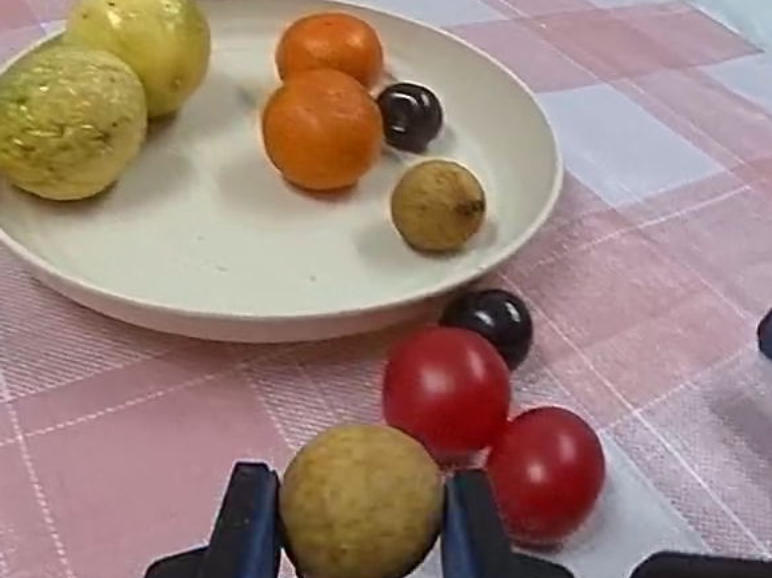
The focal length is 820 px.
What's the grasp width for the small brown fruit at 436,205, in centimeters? Around 2.8cm.
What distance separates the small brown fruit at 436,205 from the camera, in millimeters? Around 241mm.
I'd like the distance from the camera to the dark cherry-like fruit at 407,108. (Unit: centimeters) Around 28.7cm.
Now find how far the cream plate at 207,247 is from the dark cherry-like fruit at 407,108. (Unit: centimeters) Around 9.1cm.
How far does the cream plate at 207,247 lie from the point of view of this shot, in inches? Around 9.7in.
